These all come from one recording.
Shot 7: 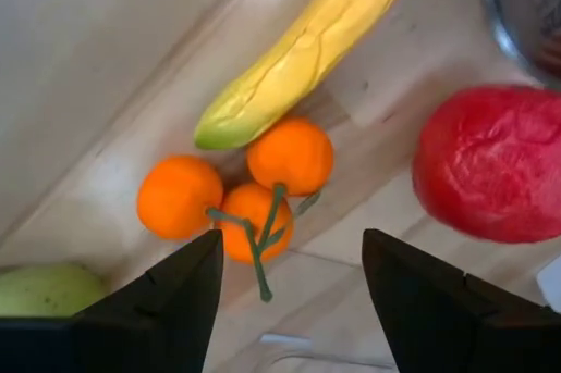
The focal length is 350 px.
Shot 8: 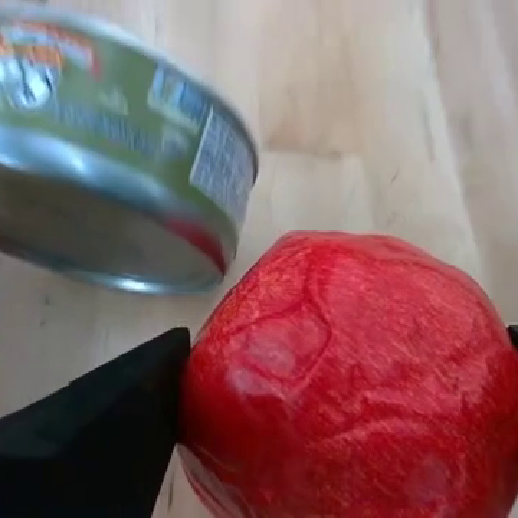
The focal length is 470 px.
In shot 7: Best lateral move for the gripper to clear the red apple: left.
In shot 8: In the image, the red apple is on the right.
